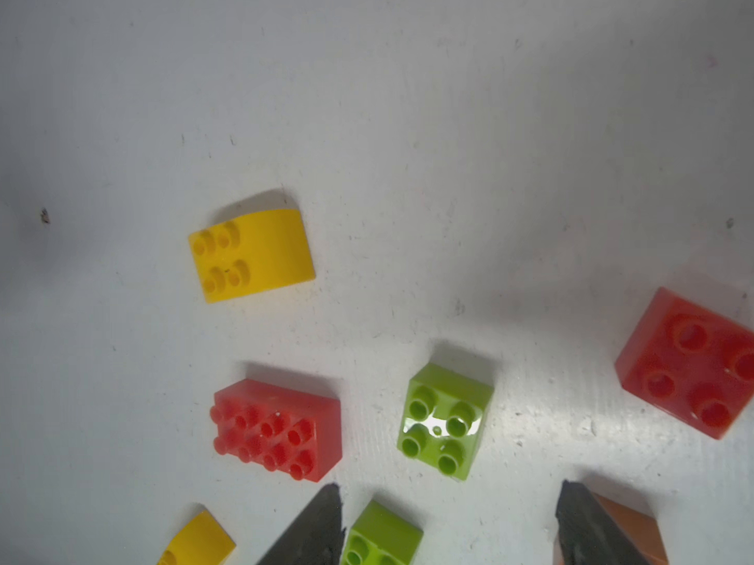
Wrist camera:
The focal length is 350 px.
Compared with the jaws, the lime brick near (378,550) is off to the left.
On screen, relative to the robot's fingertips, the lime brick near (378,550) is lower.
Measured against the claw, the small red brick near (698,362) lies right.
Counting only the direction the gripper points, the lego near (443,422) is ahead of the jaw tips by 41 millimeters.
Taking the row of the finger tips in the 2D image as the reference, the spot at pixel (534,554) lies below it.
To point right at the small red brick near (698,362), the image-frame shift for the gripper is up.
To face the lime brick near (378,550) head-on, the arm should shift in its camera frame down.
